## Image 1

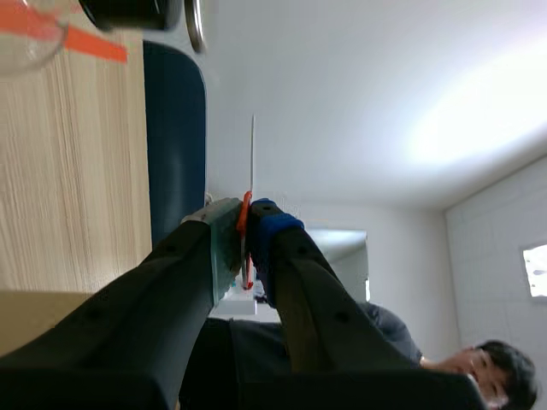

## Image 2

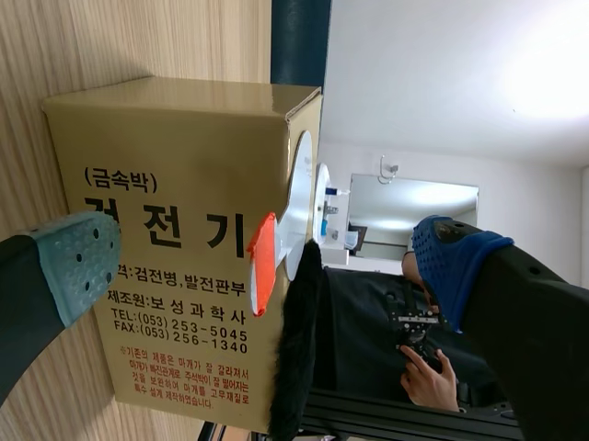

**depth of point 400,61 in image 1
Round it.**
4 ft.

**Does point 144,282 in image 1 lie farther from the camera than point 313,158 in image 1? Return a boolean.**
False

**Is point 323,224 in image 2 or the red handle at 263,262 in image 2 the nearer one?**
The red handle at 263,262 in image 2.

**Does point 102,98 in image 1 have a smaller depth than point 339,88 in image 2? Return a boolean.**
True

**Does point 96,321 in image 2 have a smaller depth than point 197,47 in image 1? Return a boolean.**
False

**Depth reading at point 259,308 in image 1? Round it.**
8 ft.

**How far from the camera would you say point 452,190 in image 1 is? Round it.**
8 ft.

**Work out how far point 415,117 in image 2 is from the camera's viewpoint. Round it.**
7 ft.

